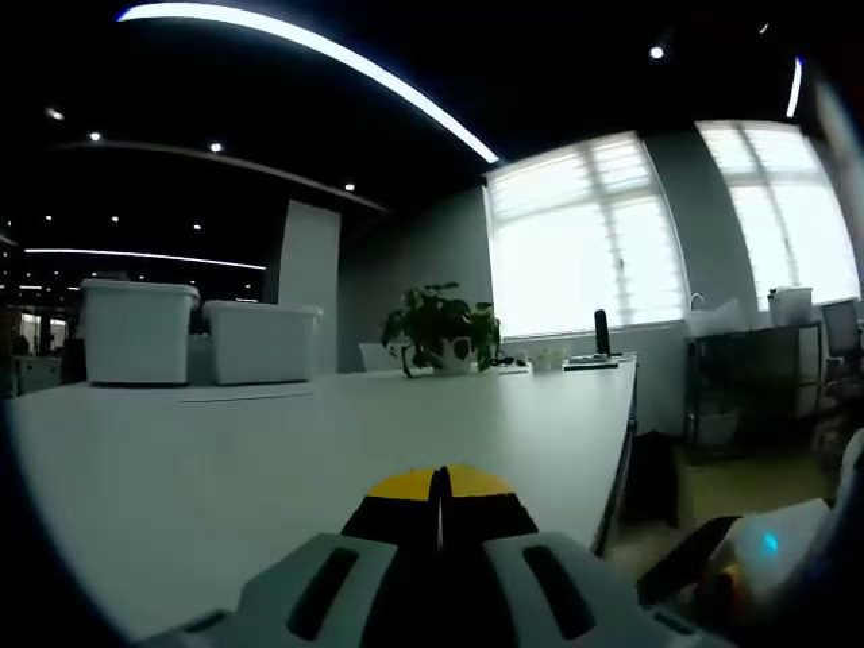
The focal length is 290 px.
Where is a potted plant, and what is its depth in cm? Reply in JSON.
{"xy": [442, 330], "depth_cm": 94.9}
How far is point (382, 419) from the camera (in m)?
0.343
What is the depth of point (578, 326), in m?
2.089
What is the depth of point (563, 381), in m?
0.573
